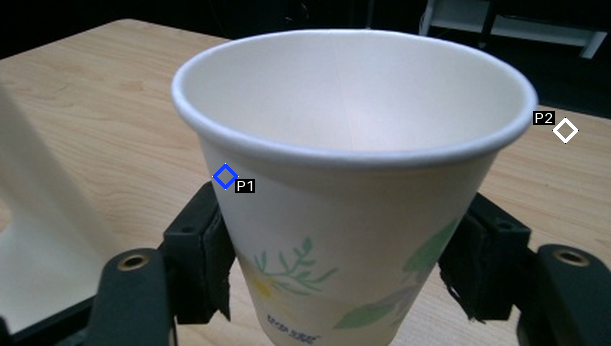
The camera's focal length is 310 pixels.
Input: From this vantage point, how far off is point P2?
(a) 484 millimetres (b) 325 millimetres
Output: (b)
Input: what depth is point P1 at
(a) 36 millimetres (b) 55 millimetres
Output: (b)
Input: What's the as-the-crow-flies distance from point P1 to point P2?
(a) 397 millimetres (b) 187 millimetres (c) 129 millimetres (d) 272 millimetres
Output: (a)
